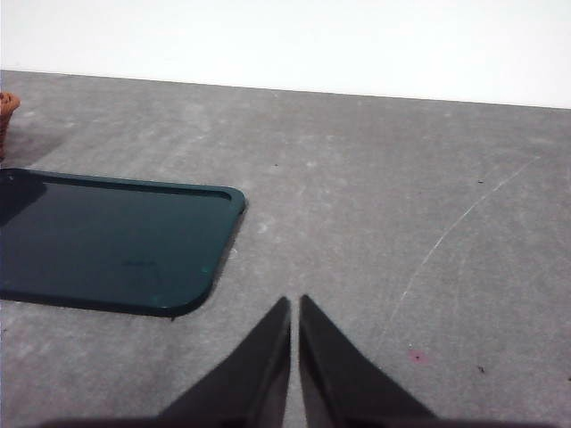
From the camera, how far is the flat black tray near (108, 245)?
323 mm
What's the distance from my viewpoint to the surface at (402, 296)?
289 mm
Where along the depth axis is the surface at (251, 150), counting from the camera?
490 mm
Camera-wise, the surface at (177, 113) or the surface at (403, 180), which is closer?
the surface at (403, 180)
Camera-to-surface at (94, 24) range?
676 mm
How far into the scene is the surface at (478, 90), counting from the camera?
652 mm
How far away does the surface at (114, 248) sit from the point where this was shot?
320 mm
